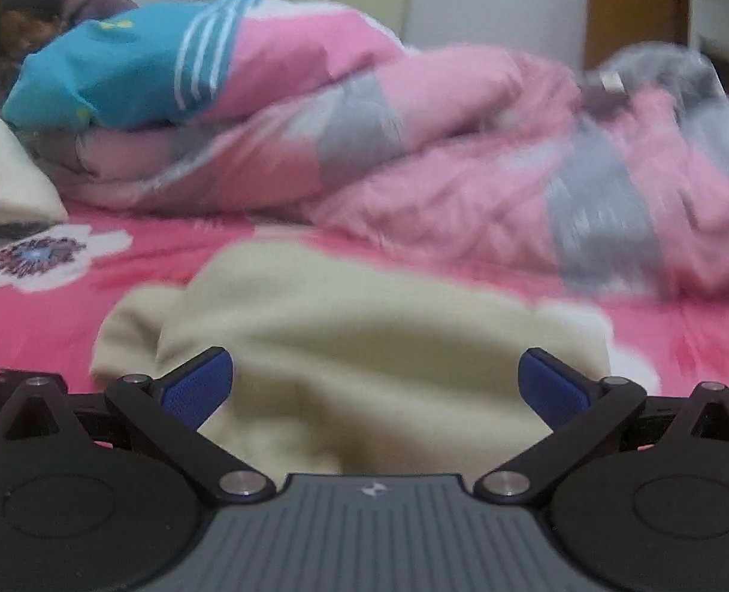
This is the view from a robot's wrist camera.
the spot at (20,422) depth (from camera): 7 cm
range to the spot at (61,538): 4 cm
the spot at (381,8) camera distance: 192 cm
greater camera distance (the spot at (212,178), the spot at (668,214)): the spot at (212,178)
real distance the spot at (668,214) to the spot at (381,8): 202 cm
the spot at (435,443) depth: 18 cm
